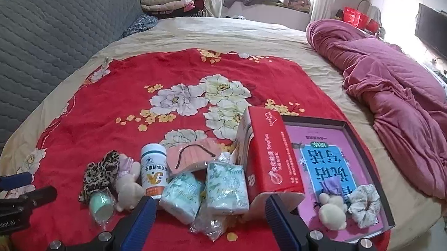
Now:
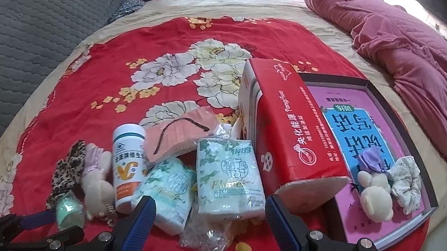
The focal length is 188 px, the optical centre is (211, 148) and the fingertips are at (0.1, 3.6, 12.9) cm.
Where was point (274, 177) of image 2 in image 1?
[254, 190]
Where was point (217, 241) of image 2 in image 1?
[216, 227]
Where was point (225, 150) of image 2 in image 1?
[226, 170]
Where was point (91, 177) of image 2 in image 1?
[125, 179]
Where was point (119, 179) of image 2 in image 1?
[149, 183]
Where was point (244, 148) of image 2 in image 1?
[238, 170]
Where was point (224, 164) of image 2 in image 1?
[225, 179]
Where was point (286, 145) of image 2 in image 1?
[264, 171]
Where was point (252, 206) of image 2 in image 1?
[240, 205]
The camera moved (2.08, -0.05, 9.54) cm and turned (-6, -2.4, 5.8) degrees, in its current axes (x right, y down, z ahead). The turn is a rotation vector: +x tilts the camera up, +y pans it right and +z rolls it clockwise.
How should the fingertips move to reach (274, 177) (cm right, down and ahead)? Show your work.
Match in image 1: (254, 190)
Lens distortion: too large to triangulate
Estimated depth ≈ 13.8 cm
Right of the camera ≈ 4.8 cm
Down from the camera ≈ 2.3 cm
From the fingertips = (right, down, depth) − fingertips = (4.8, 2.3, 13.8) − (0.1, 3.6, 12.9) = (4.7, -1.3, 0.9) cm
Between the fingers? maybe
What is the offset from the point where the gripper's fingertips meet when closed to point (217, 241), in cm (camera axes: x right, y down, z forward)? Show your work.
Match in image 1: (216, 227)
Lens distortion: small
With the camera's turn undone = (216, 227) rotated by (6, 2.4, -5.8) degrees = (230, 204)
Parallax in y = 204 − 241 = -37 px
Pixels from centre = 204 − 148 = 56 px
Depth = (focal length × move down − pixels from centre × move ahead) ÷ parallax = (188 × (-0.05) − 56 × 9.54) ÷ (-37) = (-9.4 − 534.24) ÷ (-37) = -543.64 ÷ (-37) = 14.7 cm
Right of the camera ≈ 0.5 cm
Down from the camera ≈ 8.0 cm
From the fingertips = (right, down, depth) − fingertips = (0.5, 8.0, 14.7) − (0.1, 3.6, 12.9) = (0.4, 4.4, 1.8) cm
Between the fingers? no
